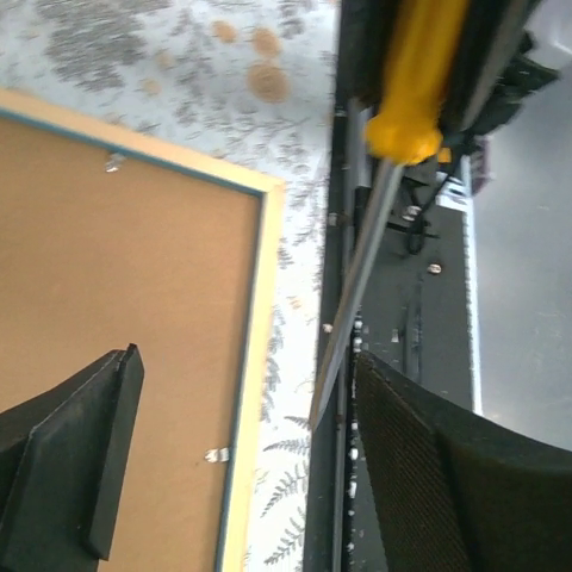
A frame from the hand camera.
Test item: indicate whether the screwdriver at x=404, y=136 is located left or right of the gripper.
right
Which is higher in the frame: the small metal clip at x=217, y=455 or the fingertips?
the fingertips
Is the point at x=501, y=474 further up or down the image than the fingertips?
down
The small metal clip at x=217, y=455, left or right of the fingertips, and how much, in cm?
1.9 cm to the left
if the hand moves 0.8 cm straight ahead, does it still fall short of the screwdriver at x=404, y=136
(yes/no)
yes
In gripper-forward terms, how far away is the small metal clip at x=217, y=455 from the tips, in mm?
50 mm
